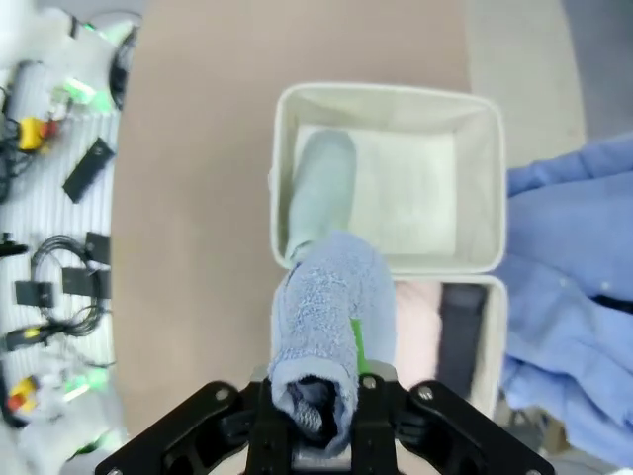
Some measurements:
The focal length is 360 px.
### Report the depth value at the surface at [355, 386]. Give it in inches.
It's 3.7 inches away.

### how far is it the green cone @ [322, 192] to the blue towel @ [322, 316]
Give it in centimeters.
30.8 centimeters or so.

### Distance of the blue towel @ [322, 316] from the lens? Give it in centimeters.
Around 11.5 centimeters.

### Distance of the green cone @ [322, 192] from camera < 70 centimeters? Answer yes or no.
Yes.

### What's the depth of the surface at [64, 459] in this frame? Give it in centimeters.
Somewhere near 50.2 centimeters.

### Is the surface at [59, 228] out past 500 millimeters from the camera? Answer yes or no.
Yes.

